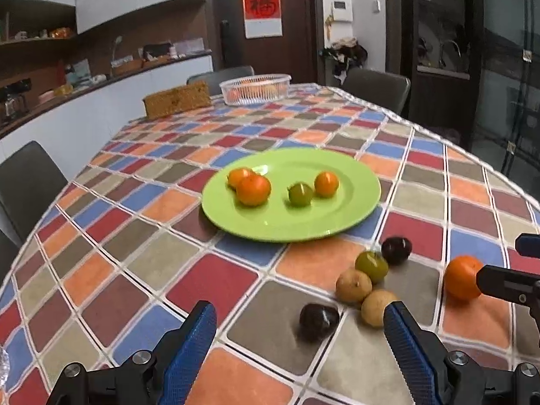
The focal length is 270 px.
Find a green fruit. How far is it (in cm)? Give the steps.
Pixel: (371, 266)
Opposite edges: (359, 254), (385, 276)
Size in pixels = sqrt((385 - 359)^2 + (276 - 254)^2) = 34 px
Physical size: about 2.8 cm
Depth = focal length * physical size / size in pixels = 270 * 2.8 / 34 = 22.2 cm
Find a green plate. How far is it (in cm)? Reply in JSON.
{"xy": [346, 217], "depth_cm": 26.8}
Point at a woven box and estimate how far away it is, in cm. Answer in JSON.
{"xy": [177, 100], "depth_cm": 81.1}
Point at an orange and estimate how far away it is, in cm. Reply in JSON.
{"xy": [462, 277], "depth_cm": 18.4}
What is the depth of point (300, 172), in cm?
37.1
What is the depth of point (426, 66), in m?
1.937
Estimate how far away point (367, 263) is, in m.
0.210
